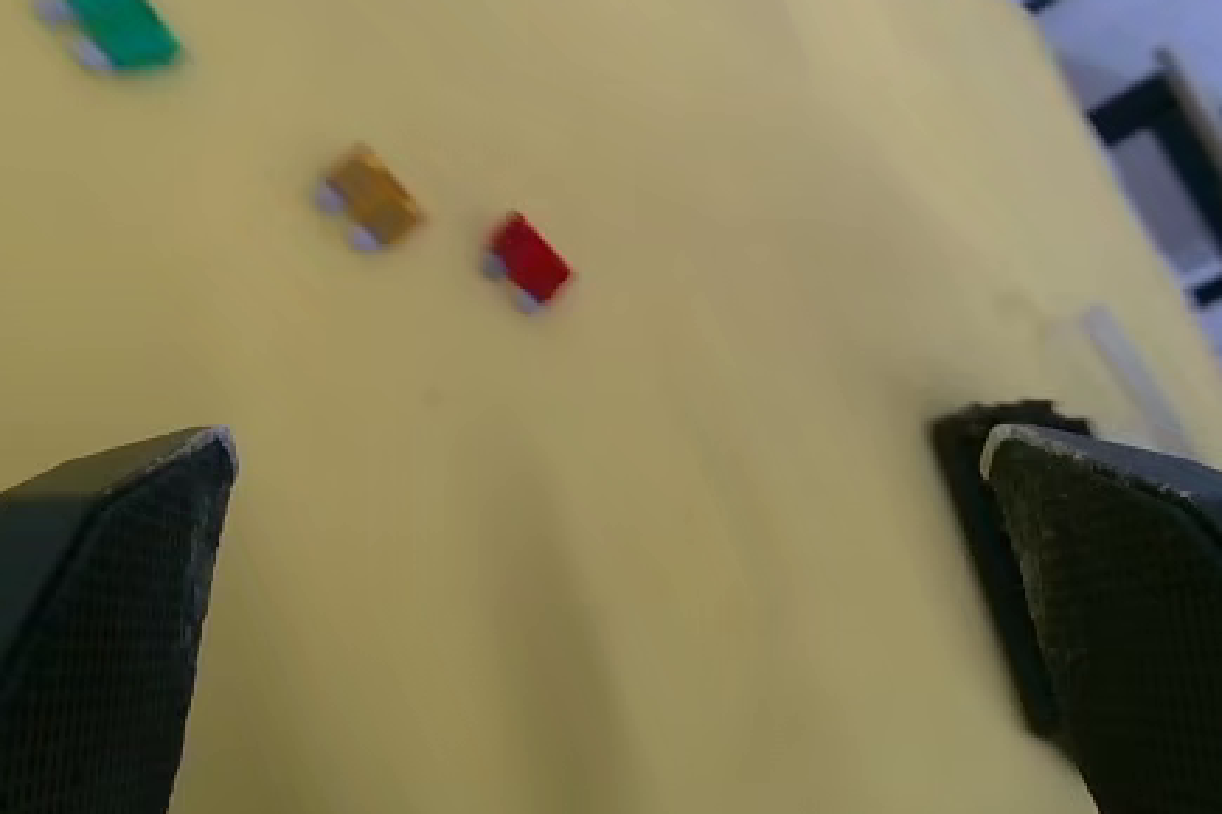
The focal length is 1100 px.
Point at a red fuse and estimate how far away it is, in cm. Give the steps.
Pixel: (526, 256)
Opposite edges: (493, 233), (555, 295)
Size in pixels = √((555 - 493)² + (295 - 233)²) = 88 px
Physical size ≈ 1.8 cm
Distance from the camera = focal length · physical size / size in pixels = 1100 · 1.8 / 88 = 22.5 cm
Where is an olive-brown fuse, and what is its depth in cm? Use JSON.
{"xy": [369, 197], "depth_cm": 20.6}
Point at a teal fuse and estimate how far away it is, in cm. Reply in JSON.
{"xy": [116, 18], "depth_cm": 18.9}
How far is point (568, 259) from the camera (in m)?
0.244
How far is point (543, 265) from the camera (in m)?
0.228
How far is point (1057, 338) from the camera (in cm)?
44.8
